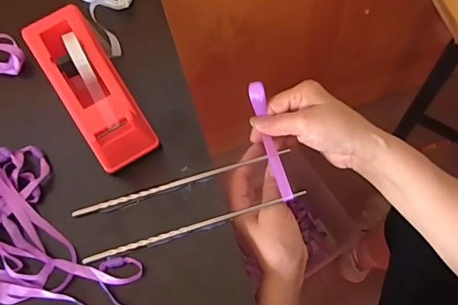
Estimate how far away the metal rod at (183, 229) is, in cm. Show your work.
Opposite edges: (82, 262), (305, 194)
Actual size ≈ 22.9 cm
Size in pixels = √((305 − 82)² + (262 − 194)²) = 233 px
Focal length ≈ 450 px
Depth = focal length × actual size ÷ size in pixels = 450 × 22.9 ÷ 233 = 44.2 cm
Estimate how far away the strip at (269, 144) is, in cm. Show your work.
Opposite edges: (253, 82), (286, 201)
Actual size ≈ 12.4 cm
Size in pixels = √((286 − 253)² + (201 − 82)²) = 123 px
Depth = focal length × actual size ÷ size in pixels = 450 × 12.4 ÷ 123 = 45.4 cm
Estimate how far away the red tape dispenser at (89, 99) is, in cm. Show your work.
Opposite edges: (47, 16), (136, 160)
Actual size ≈ 16.6 cm
Size in pixels = √((136 − 47)² + (160 − 16)²) = 169 px
Depth = focal length × actual size ÷ size in pixels = 450 × 16.6 ÷ 169 = 44.2 cm
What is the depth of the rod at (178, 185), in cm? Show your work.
Opposite edges: (72, 216), (267, 157)
Actual size ≈ 20.7 cm
Size in pixels = √((267 − 72)² + (216 − 157)²) = 204 px
Depth = focal length × actual size ÷ size in pixels = 450 × 20.7 ÷ 204 = 45.7 cm
